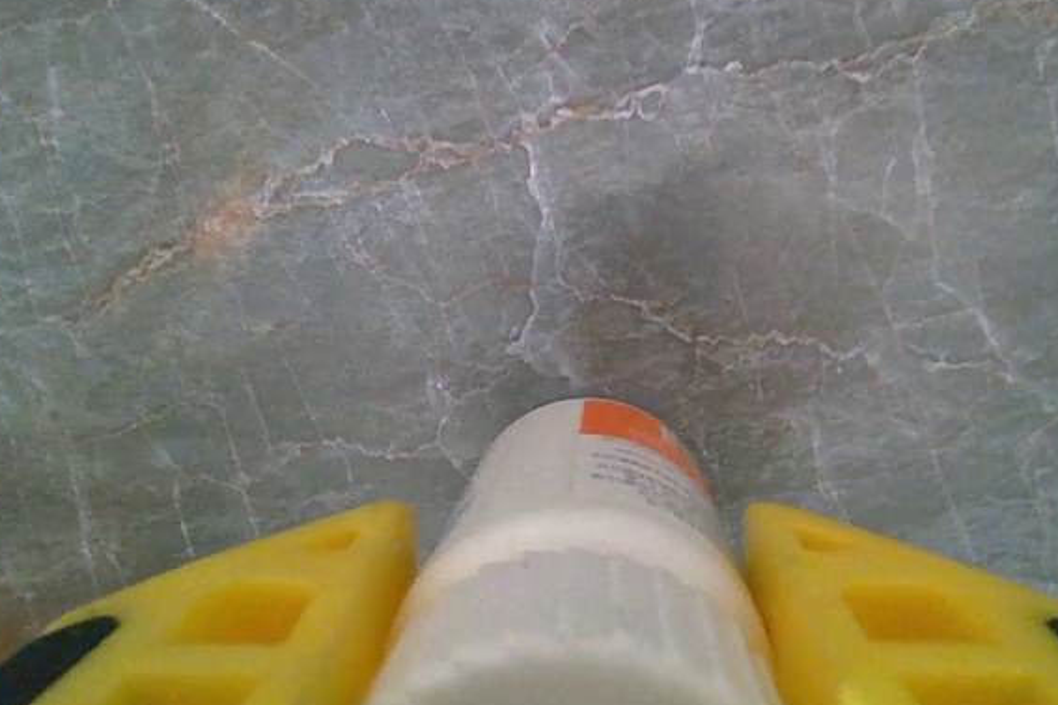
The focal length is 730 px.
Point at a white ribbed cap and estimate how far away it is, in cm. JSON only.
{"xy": [566, 633], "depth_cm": 5.8}
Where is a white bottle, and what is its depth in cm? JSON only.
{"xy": [579, 592], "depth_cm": 6.3}
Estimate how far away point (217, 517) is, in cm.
14.4
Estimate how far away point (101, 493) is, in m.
0.146
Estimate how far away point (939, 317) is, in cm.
13.1
